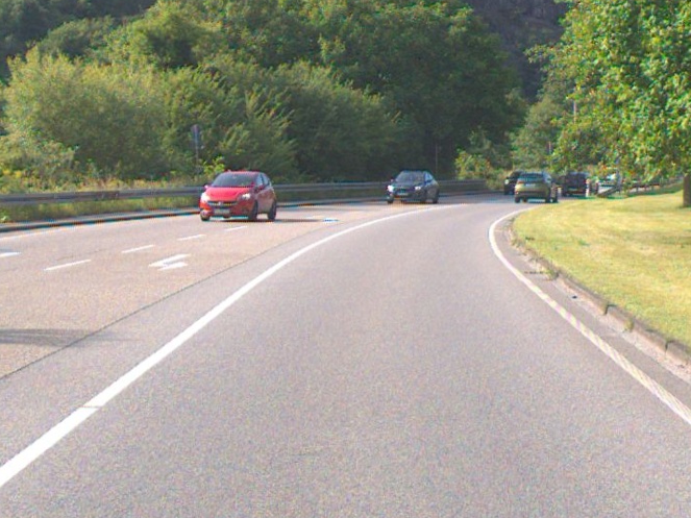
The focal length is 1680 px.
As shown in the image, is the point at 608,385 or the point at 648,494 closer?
the point at 648,494

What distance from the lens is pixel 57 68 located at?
65907 mm

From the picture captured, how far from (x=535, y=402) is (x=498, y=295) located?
9840 mm

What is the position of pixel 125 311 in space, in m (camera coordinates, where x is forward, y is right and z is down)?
(19.07, -2.46, 0.55)

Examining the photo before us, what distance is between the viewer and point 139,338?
15833 millimetres

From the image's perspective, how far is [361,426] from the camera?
1031cm

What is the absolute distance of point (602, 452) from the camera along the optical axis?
372 inches

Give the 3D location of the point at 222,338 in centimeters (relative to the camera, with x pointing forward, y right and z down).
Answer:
(1587, -115, 70)

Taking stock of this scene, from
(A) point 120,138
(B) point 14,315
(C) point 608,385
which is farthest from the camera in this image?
(A) point 120,138

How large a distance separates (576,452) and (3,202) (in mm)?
39117

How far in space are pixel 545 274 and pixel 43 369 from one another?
1366 cm

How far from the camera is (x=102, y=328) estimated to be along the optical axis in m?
16.9

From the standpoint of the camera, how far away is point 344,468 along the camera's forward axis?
8.98 metres

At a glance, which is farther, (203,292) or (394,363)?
(203,292)

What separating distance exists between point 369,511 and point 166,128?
68058 mm

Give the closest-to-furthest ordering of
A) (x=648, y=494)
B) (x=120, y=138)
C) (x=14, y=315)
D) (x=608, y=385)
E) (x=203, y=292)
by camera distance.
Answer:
(x=648, y=494) < (x=608, y=385) < (x=14, y=315) < (x=203, y=292) < (x=120, y=138)

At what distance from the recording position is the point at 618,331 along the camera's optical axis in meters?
16.6

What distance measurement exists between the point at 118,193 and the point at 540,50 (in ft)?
69.9

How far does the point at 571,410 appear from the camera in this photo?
1095cm

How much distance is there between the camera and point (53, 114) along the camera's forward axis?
64.7 meters

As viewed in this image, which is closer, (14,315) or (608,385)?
(608,385)

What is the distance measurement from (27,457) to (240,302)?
36.2 ft

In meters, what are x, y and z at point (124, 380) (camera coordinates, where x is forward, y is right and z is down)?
(12.56, -1.62, 0.85)
